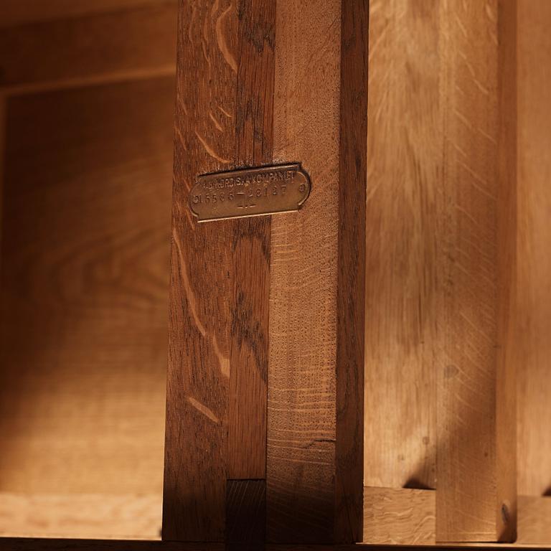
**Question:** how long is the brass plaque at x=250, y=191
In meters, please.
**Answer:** ~0.04 m.

